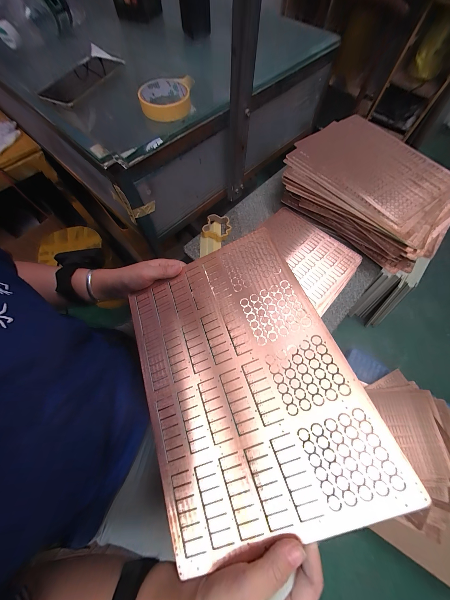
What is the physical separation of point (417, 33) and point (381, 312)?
149.6 cm

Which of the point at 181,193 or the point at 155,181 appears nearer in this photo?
the point at 155,181

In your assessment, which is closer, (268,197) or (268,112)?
(268,112)

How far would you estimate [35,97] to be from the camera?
35.4 cm

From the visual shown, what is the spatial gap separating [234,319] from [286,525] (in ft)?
0.676

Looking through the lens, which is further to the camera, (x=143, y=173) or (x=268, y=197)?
(x=268, y=197)

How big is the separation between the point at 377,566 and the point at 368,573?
53 millimetres

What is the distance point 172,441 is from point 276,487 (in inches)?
4.82

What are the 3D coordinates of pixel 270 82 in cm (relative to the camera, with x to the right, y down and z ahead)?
(9.2, -43.7, 40.3)

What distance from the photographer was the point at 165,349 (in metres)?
0.280

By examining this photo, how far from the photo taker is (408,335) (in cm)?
91.7

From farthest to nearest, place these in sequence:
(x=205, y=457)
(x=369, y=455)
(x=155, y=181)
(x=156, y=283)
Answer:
(x=155, y=181)
(x=156, y=283)
(x=205, y=457)
(x=369, y=455)

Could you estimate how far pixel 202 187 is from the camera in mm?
463

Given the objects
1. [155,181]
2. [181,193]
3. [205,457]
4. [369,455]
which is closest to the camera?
[369,455]

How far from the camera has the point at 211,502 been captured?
209 mm

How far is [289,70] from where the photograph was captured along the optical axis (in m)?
0.425

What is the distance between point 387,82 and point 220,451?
82.62 inches

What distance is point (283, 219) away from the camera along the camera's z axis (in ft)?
1.746

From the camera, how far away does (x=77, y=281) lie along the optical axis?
32.2cm

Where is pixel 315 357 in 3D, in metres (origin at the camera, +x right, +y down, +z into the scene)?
(0.103, 0.065, 0.229)

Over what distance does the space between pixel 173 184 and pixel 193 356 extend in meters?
0.337

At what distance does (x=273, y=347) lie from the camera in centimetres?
24.5

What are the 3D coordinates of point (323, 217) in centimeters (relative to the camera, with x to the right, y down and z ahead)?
(26.3, -21.9, 53.6)
